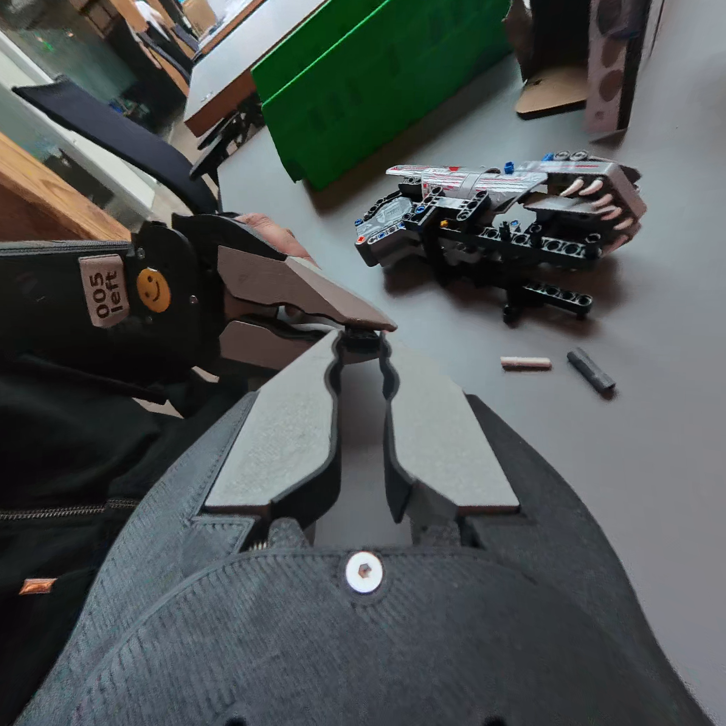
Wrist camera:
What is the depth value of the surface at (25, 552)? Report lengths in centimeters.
19.8 cm.

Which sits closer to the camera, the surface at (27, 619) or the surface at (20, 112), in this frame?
The surface at (27, 619).

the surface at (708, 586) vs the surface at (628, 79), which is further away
The surface at (628, 79).

